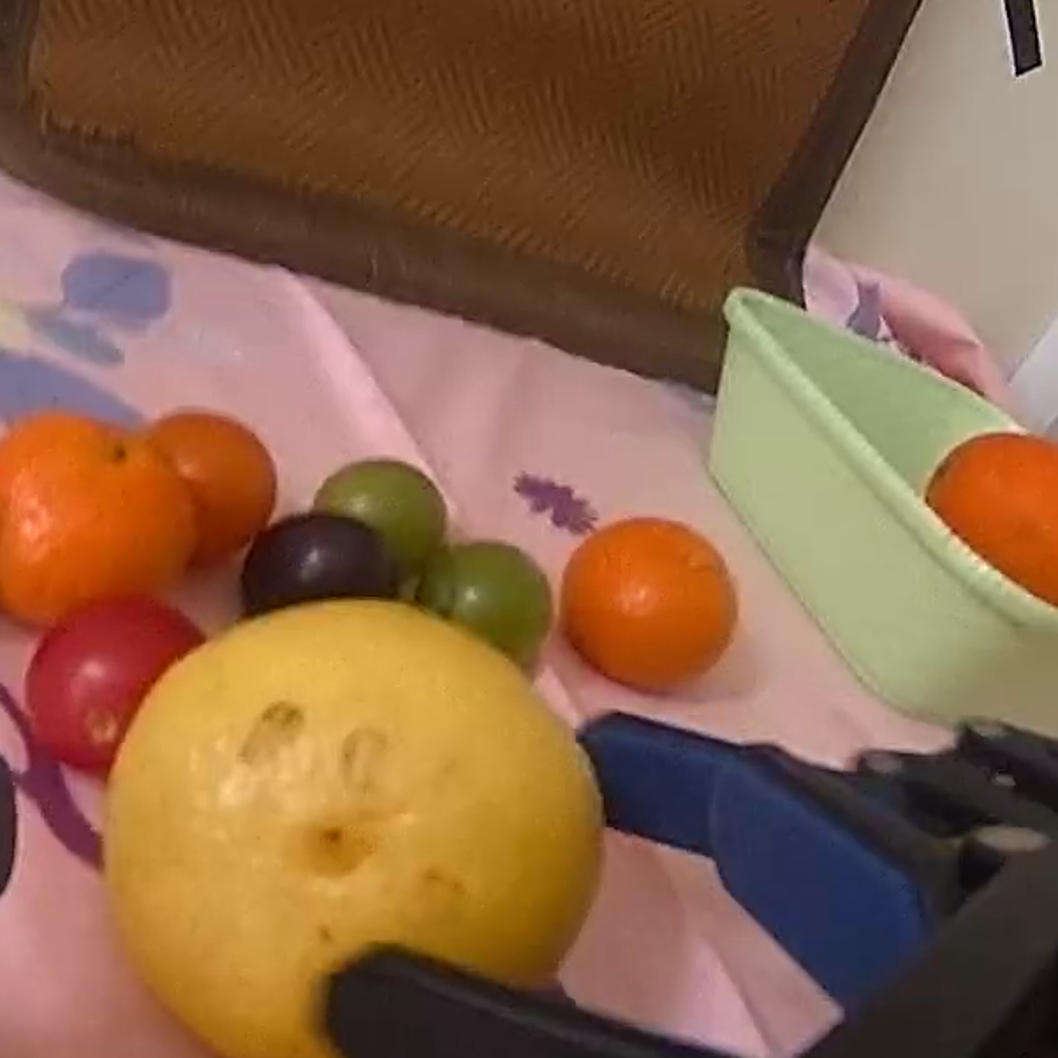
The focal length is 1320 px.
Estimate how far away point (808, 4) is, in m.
0.50
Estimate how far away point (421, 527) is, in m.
0.27
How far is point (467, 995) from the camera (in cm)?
13.2
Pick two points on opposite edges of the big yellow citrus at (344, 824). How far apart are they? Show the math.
True size ≈ 6.2 cm
Edges: (118, 935), (561, 719)
Size in pixels = sqrt((561 - 118)^2 + (935 - 719)^2) = 493 px
